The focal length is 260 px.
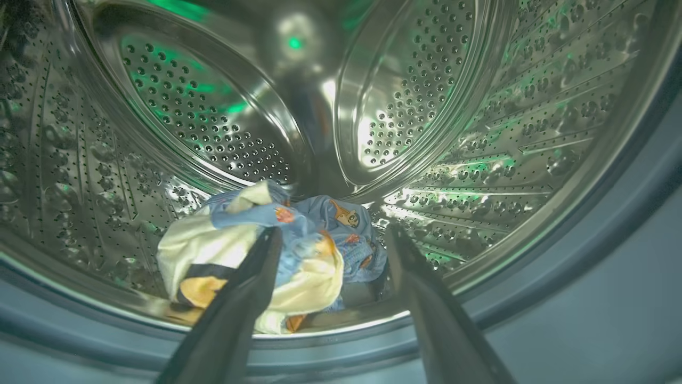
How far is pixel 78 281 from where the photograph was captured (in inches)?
5.52

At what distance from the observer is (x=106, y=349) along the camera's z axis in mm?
135

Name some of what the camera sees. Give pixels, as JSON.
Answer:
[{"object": "drum", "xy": [479, 106]}, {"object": "clothes", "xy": [314, 213]}]

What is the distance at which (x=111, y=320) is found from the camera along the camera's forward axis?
0.14 metres

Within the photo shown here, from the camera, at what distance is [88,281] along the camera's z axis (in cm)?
14.5

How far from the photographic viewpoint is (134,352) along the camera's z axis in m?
0.14
